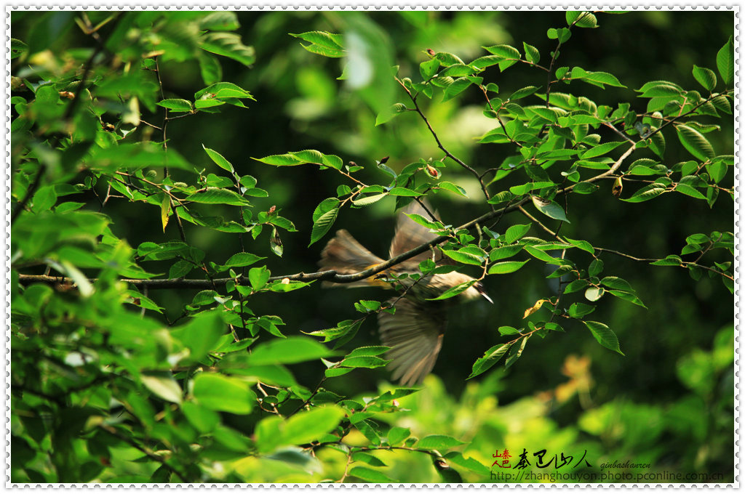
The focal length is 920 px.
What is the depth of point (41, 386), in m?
0.787
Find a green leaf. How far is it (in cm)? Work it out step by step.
Location: (287, 351)
Edge pixels: (250, 355), (327, 348)
Span in the image = √((327 − 250)² + (355 − 348)²) = 77 px
Physical span ≈ 6.0 cm
Distance = focal length × physical span / span in the image = 920 × 6.0 / 77 = 71.7 cm
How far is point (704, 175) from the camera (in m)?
1.015
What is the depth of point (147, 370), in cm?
75.0
